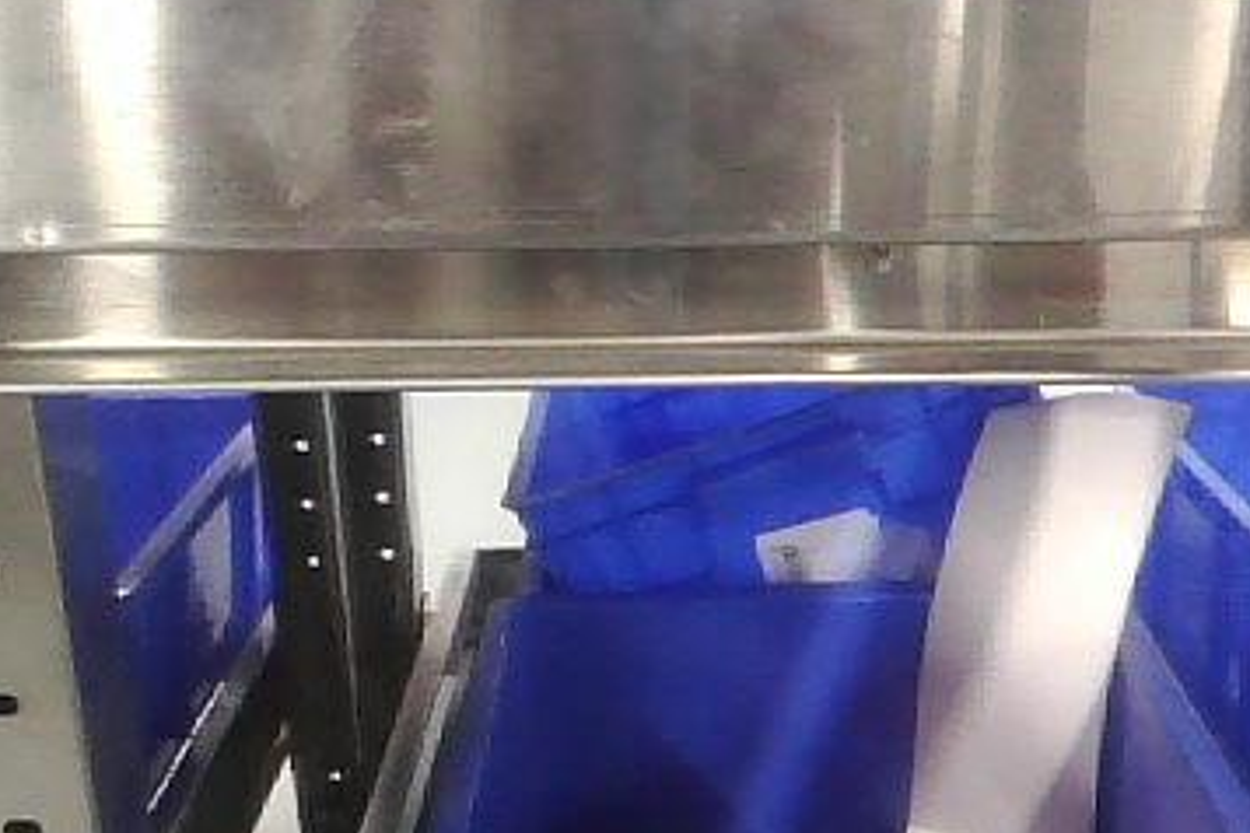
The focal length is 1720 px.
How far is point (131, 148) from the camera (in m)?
0.348
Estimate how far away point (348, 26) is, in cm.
34.3
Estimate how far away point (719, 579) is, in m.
1.004
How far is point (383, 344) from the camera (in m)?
0.391
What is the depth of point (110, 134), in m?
0.347
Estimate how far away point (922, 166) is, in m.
0.348
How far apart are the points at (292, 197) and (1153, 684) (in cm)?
63.0
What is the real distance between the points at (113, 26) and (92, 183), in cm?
3.2
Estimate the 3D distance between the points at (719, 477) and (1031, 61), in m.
0.650
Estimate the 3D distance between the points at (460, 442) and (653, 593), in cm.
117.7
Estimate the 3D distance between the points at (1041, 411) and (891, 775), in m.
0.223
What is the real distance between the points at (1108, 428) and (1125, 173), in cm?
61.4
